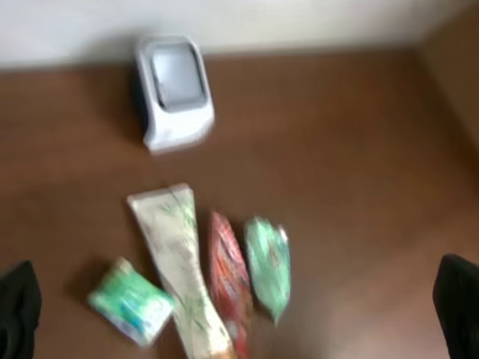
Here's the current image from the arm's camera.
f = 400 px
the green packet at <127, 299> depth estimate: 40.2 centimeters.
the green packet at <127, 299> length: 7.8 centimeters.
